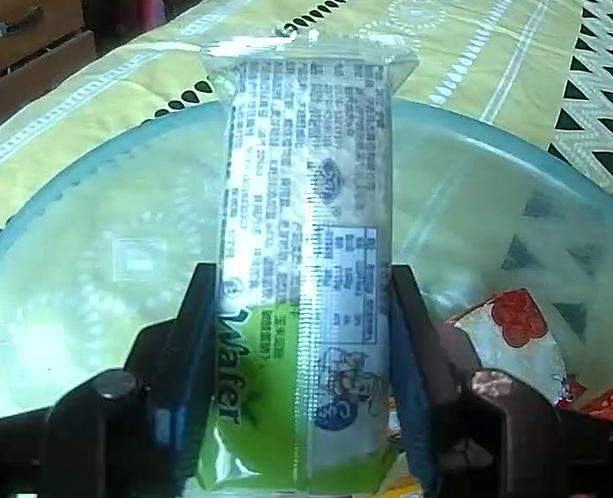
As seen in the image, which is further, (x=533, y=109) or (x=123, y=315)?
(x=533, y=109)

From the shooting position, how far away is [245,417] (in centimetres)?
10.4

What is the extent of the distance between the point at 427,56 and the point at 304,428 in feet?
1.758

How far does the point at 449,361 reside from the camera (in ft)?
0.289

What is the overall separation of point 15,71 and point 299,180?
1088 millimetres

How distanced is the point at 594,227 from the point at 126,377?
10.97 inches

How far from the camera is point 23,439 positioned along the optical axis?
7.2cm

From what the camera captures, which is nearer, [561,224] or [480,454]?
[480,454]

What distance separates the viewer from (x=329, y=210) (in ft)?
0.351

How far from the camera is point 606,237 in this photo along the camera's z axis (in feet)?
0.901

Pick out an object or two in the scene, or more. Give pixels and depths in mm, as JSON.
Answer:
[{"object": "pale blue bowl", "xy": [17, 263], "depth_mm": 192}, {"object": "wafer bar", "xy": [309, 263], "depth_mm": 105}, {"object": "bed", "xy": [565, 37], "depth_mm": 647}]

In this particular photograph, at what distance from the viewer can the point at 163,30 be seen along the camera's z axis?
54.2 cm

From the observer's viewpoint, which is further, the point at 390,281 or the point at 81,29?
the point at 81,29

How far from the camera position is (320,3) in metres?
0.602

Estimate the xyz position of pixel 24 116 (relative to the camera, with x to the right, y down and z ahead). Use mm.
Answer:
(-263, -115, 437)

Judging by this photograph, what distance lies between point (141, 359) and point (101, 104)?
1.358 ft

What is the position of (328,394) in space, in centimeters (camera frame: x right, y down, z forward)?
(0.4, 2.9, 10.3)

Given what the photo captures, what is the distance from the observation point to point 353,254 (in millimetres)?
106
